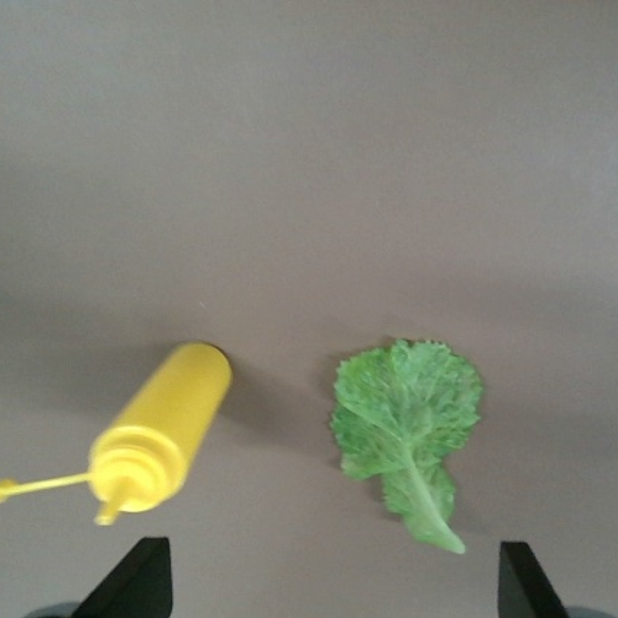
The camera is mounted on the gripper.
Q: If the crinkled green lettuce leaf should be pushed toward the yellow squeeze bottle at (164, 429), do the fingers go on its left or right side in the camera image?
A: right
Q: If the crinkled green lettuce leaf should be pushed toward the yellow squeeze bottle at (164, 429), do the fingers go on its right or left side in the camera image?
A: right
